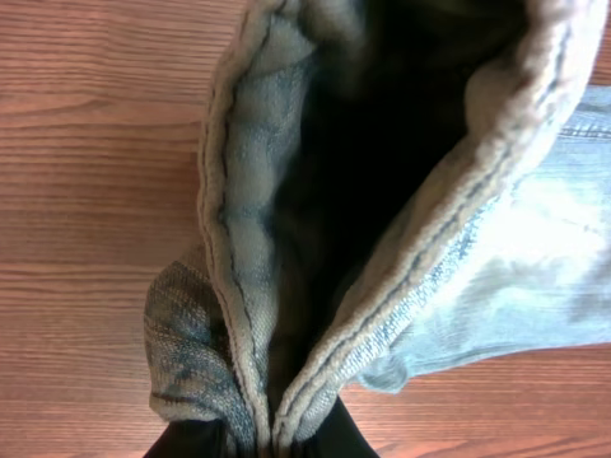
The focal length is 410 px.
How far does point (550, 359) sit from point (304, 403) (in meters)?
0.406

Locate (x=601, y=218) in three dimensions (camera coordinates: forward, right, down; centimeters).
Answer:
(37.4, 25.3, -0.9)

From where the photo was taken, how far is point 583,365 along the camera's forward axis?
0.403 meters

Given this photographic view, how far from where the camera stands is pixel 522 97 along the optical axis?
2.91 inches

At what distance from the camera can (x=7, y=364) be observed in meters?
0.301

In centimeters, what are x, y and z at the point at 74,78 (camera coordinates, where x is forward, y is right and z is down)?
(27.9, -16.3, -10.7)

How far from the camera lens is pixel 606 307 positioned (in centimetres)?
38.1

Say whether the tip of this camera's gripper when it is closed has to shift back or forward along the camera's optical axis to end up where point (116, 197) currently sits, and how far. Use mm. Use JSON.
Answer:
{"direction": "forward", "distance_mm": 202}

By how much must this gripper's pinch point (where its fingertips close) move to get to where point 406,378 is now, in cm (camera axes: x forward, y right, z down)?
(26.7, 9.5, 9.4)

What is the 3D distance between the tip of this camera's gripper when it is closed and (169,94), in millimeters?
254

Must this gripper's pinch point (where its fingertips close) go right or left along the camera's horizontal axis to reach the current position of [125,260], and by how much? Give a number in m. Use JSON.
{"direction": "left", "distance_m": 0.129}

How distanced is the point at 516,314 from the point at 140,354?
0.316 metres

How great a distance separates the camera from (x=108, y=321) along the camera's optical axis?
0.311m

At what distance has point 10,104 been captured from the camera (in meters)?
0.273

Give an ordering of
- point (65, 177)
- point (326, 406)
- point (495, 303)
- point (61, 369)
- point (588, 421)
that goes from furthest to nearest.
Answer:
1. point (588, 421)
2. point (495, 303)
3. point (61, 369)
4. point (65, 177)
5. point (326, 406)

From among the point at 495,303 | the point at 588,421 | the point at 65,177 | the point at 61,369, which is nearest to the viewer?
the point at 65,177

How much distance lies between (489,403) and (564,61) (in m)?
0.390

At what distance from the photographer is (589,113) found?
0.351m

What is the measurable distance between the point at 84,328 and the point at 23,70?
0.636 feet

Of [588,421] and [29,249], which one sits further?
[588,421]

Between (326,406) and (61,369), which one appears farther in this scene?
(61,369)

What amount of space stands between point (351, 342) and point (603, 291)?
39.8 cm

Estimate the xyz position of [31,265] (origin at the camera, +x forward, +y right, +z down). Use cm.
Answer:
(29.3, -20.6, 2.7)

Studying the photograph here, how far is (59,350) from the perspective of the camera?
307mm

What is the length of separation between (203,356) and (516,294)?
0.351 m

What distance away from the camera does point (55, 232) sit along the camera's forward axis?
29.2cm

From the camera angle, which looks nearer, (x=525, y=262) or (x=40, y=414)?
(x=40, y=414)
